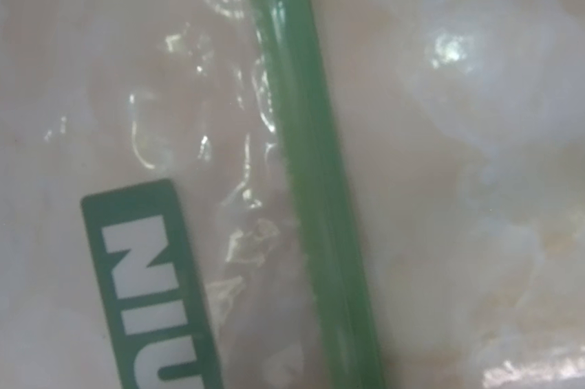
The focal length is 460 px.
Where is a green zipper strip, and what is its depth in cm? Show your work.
Pixel: (285, 18)
Edges: (293, 196), (346, 185)
Size in pixels = √((346 − 293)² + (196 − 185)²) = 54 px
Physical size ≈ 1.2 cm
Distance from the camera = focal length × physical size ÷ size in pixels = 460 × 1.2 ÷ 54 = 10.2 cm
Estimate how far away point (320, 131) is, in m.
0.097
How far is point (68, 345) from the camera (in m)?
0.113
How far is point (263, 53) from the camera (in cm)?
9.7
